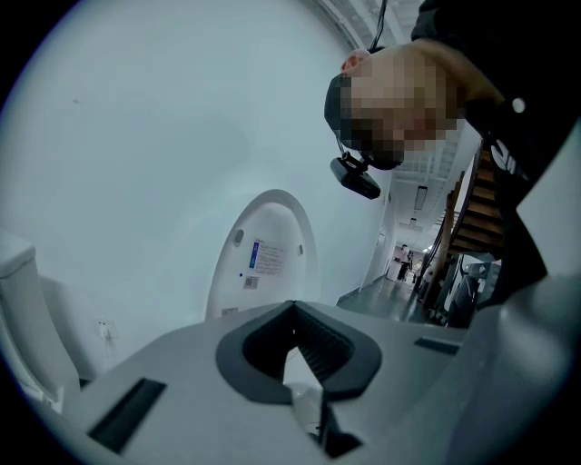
How far is pixel 406,258 from where the picture was taken in centimetres? -> 450.7 cm.
How far is pixel 165,244 from where the picture was taken in centimetres? -> 25.3 cm.
How far is pixel 280,136 from where the picture was taken in centimetres? -> 44.0 cm.
How far is pixel 185,183 from where the picture was taken in centimetres? -> 27.0 cm.
